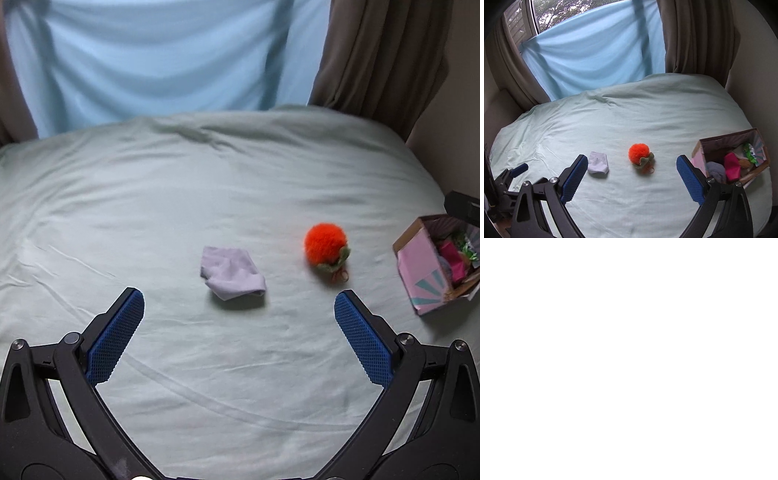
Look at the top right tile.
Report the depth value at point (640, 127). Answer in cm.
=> The depth is 47.0 centimetres.
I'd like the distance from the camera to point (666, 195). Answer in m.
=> Roughly 0.289 metres from the viewpoint.
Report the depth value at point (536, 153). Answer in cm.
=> It's roughly 46.6 centimetres from the lens.
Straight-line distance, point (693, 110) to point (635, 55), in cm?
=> That's roughly 62.0 centimetres.
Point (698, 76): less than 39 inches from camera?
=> yes
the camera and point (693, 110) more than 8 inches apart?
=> yes
